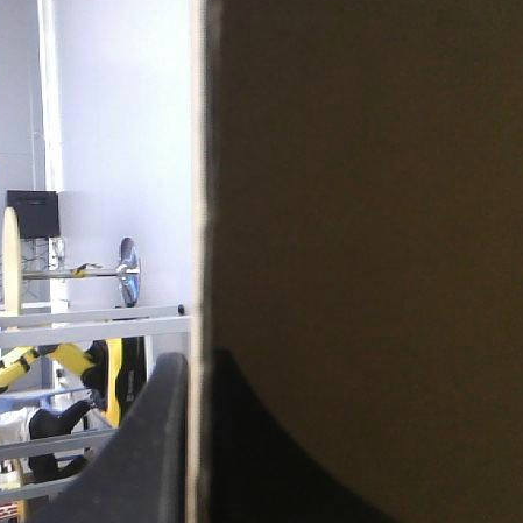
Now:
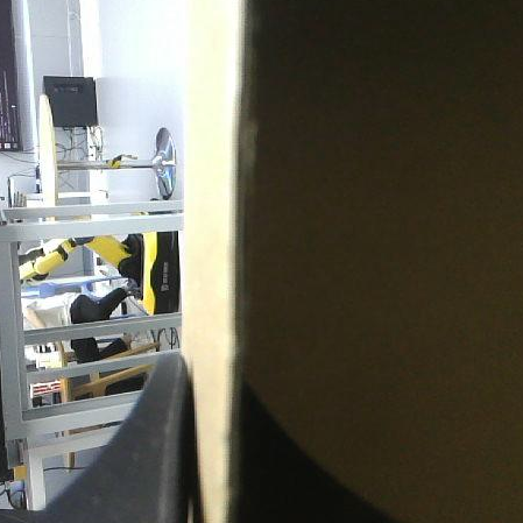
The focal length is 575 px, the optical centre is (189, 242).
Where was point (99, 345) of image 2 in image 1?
[59, 464]
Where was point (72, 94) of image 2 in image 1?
[35, 207]
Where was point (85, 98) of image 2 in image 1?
[48, 210]
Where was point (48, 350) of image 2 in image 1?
[5, 470]
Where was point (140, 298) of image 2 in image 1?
[104, 410]
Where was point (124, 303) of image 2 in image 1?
[85, 417]
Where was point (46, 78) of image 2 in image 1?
[9, 192]
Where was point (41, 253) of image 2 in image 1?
[1, 365]
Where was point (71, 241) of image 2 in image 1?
[34, 351]
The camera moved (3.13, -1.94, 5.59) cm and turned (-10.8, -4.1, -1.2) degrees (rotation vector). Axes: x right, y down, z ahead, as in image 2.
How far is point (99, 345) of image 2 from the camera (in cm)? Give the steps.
In image 1: (59, 464)
Lens distortion: small
Corrected for the turn = (59, 464) rotated by (10.8, 4.1, 1.2) degrees = (104, 342)
Shift in x = 104 - 99 = 5 px, too small to triangulate
Depth ≈ 368.5 cm
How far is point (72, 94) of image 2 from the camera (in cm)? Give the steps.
In image 1: (35, 207)
Lens distortion: small
Corrected for the turn = (35, 207) rotated by (10.8, 4.1, 1.2) degrees = (76, 94)
Shift in x = 76 - 72 = 4 px, too small to triangulate
Depth ≈ 548.4 cm
